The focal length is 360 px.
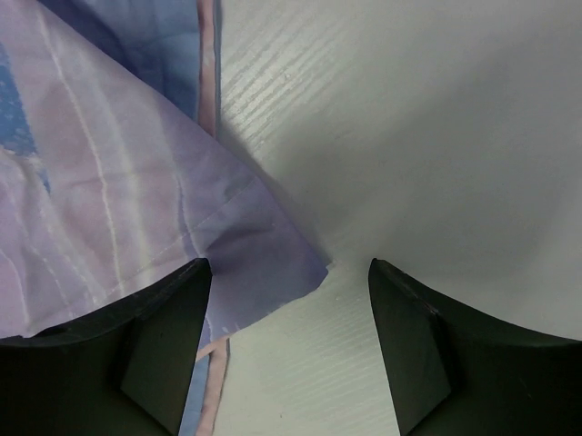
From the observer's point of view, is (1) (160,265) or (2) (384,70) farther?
(1) (160,265)

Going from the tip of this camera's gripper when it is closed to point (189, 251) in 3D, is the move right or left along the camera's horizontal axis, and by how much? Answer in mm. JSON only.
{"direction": "left", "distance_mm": 43}

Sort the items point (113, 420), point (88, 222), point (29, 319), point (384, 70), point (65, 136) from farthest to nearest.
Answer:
point (29, 319) > point (88, 222) > point (65, 136) > point (384, 70) > point (113, 420)

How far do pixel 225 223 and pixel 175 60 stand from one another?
64 millimetres

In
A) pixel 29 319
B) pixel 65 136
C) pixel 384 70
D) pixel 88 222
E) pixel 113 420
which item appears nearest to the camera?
pixel 113 420

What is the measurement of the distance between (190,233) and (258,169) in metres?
0.043

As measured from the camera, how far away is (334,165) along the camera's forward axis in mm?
132

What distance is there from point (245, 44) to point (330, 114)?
0.123ft

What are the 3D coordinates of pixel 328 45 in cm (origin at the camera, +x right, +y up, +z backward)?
(1.3, 5.6, -11.7)

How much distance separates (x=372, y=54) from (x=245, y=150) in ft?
0.181

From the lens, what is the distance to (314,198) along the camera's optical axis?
5.44 inches

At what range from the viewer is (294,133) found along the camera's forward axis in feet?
0.426

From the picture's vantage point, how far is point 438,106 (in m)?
0.118

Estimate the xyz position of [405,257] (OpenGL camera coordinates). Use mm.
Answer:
(46, -16, -141)

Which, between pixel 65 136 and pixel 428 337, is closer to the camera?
pixel 428 337

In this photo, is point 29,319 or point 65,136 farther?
point 29,319

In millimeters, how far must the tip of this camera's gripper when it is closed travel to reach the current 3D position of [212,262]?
34

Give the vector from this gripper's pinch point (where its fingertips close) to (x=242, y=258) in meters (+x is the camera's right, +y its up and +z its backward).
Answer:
(-0.020, 0.003, -0.005)

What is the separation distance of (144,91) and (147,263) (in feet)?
0.252

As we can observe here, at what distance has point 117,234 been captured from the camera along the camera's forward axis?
161 millimetres

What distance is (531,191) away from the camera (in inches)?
4.82

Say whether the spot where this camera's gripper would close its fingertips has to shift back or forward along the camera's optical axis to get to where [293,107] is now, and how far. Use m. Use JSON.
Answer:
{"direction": "back", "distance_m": 0.023}

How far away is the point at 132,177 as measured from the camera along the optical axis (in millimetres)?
148

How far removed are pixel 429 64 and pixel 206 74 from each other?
0.075 meters

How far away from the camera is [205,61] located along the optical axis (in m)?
0.124

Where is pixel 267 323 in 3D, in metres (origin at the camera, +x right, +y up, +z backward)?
(-0.009, -0.050, -0.167)

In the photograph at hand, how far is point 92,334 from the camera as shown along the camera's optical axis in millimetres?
71
